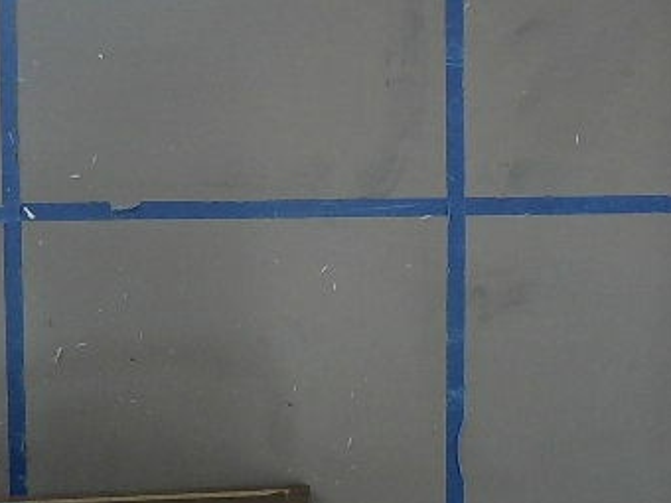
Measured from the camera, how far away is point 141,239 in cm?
51.1

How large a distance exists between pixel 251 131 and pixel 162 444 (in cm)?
18.3

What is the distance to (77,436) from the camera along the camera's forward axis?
0.513m

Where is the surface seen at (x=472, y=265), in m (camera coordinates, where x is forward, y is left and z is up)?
(0.510, -0.076, -0.008)

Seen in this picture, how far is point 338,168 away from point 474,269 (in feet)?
0.308

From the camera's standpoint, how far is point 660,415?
51.1 centimetres

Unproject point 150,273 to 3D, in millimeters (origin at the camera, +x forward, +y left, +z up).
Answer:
(511, 103, -12)

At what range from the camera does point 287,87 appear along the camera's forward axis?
1.669 feet

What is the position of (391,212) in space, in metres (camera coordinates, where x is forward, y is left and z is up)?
(0.510, -0.031, 0.022)

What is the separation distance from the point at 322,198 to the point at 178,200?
3.14 inches

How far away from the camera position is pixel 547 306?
1.672 ft

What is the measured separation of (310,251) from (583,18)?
0.196 metres

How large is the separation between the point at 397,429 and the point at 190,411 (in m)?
0.117

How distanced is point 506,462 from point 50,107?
322 mm

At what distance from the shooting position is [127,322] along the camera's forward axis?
51.1 centimetres

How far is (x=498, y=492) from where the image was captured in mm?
512

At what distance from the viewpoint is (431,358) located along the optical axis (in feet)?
1.676

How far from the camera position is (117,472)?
0.513 m
